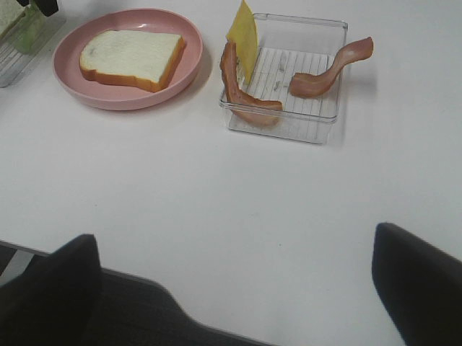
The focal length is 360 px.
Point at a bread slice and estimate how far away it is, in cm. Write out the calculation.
Position in the image: (132, 58)
Opposite edges: (80, 55), (177, 64)
Size in the image = √((177 − 80)² + (64 − 55)²) = 97 px
True size ≈ 13.1 cm
Distance = focal length × true size / size in the image = 360 × 13.1 / 97 = 48.6 cm
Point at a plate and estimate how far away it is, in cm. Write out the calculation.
Position in the image: (114, 97)
Opposite edges: (55, 74), (202, 45)
Size in the image = √((202 − 55)² + (74 − 45)²) = 150 px
True size ≈ 19.4 cm
Distance = focal length × true size / size in the image = 360 × 19.4 / 150 = 46.6 cm
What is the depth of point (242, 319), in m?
0.308
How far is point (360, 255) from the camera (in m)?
0.338
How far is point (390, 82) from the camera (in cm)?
47.6
